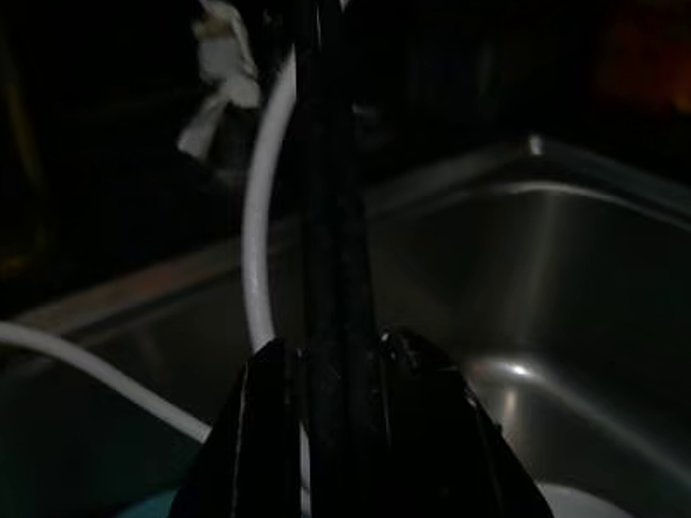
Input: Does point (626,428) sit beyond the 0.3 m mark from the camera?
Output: Yes
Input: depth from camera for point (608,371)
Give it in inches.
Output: 22.4 in
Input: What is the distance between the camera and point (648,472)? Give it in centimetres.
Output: 53.7 cm
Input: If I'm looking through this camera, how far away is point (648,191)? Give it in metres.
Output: 0.530 m
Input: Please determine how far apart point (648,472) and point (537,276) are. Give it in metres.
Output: 0.165 m
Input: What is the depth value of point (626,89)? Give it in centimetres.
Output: 57.6 cm
